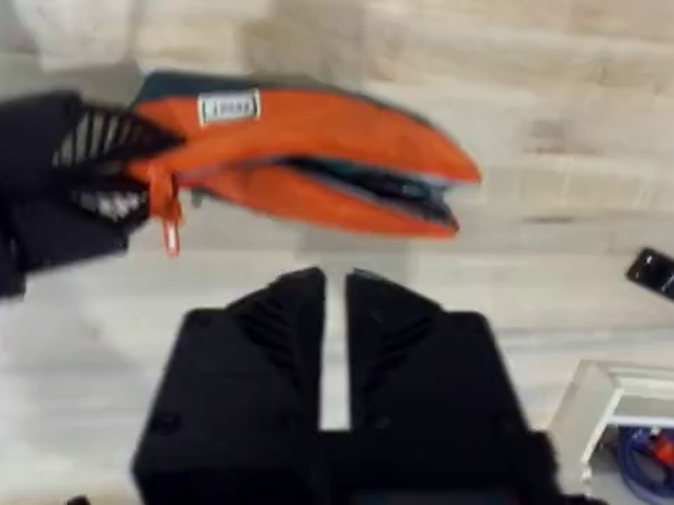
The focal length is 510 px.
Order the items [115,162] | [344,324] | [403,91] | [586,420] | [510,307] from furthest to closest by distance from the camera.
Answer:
[586,420]
[510,307]
[344,324]
[403,91]
[115,162]

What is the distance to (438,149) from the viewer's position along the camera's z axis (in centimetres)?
33.6

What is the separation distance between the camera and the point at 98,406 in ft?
1.40

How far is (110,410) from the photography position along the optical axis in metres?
0.43

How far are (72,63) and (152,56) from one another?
4.9cm

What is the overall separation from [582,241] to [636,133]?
9.9cm

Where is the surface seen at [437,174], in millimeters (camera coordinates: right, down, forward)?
(66, -51, 337)

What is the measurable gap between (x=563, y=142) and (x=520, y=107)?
2.03 inches

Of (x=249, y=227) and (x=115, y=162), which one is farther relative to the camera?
(x=249, y=227)

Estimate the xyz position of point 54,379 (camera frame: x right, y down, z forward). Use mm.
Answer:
(-225, 101, 408)

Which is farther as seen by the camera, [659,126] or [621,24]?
[659,126]

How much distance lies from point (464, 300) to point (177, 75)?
297mm

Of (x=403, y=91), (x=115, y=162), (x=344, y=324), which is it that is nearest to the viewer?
(x=115, y=162)

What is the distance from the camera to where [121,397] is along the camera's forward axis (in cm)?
42.9

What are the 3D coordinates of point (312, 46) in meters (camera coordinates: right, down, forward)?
(-0.017, -0.138, 0.342)

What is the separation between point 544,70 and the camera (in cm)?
38.4

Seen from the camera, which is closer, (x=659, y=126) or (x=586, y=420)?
(x=659, y=126)

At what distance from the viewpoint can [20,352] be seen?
39.3cm

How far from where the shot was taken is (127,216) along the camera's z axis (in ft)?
0.91

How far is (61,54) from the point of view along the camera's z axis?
31.4 cm

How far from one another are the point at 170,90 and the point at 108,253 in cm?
12.2

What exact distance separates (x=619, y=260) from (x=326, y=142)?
12.76 inches

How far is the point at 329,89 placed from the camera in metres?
0.36
